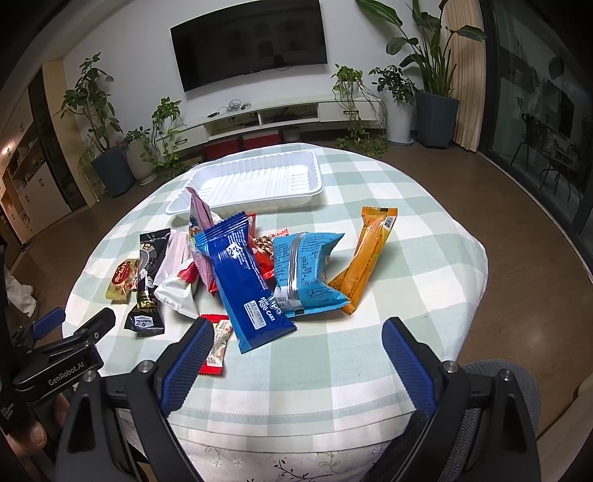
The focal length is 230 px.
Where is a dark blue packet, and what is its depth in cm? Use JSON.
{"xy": [258, 320], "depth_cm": 19.7}
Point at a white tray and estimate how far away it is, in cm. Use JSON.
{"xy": [285, 180], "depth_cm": 42.8}
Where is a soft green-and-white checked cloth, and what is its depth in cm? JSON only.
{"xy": [324, 387], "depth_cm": 16.8}
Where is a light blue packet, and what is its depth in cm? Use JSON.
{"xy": [301, 256], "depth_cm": 22.1}
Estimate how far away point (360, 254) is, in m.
0.218
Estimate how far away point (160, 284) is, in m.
0.220
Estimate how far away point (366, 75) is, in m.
1.494
